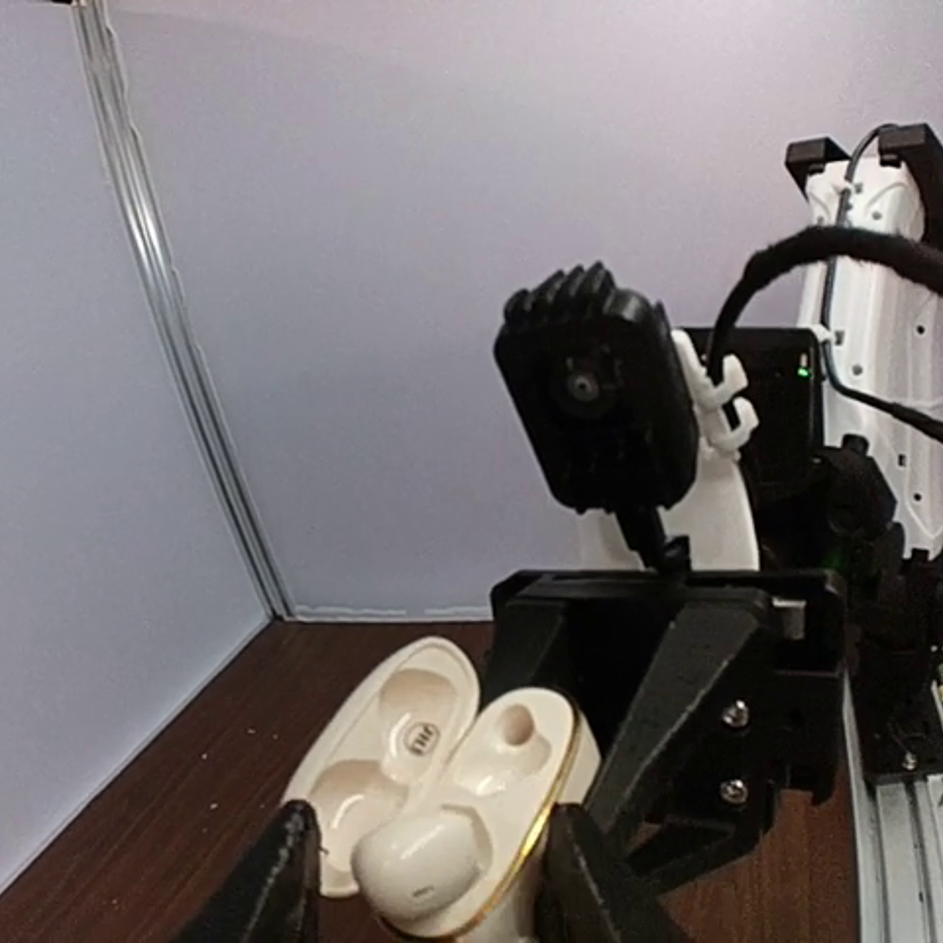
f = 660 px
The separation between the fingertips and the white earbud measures 0.4 inches.
